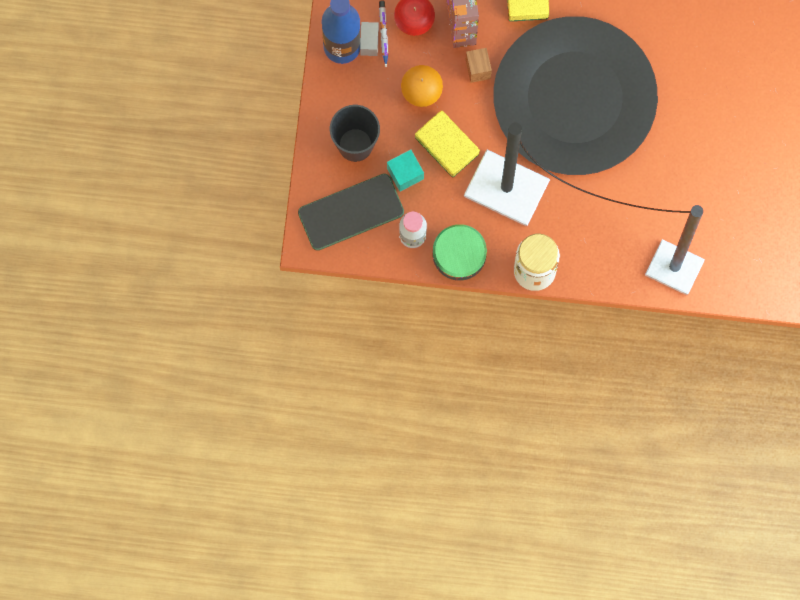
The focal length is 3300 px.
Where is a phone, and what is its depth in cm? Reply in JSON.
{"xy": [350, 212], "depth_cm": 521.1}
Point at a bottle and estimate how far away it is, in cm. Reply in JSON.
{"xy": [341, 32], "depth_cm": 511.7}
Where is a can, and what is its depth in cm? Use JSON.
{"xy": [459, 252], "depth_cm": 517.1}
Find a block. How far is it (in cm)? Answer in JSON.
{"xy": [478, 65], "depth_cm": 521.7}
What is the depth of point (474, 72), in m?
5.21
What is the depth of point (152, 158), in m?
5.89
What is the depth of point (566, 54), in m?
5.27
